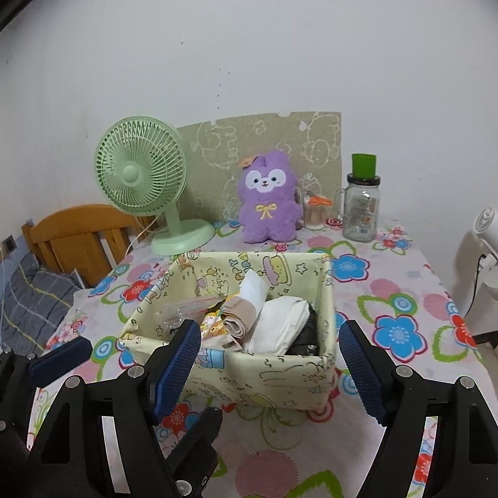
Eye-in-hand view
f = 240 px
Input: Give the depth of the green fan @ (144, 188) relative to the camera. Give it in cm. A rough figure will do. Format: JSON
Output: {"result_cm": 40}
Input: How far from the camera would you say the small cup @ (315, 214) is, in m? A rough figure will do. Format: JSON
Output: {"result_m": 0.54}
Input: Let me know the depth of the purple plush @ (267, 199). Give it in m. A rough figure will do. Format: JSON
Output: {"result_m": 0.49}
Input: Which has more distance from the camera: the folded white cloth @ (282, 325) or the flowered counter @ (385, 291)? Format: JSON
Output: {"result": "flowered counter"}
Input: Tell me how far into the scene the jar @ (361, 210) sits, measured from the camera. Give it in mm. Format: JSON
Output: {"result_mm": 454}
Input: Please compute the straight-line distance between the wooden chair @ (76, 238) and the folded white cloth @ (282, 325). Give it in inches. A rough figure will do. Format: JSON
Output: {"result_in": 38}
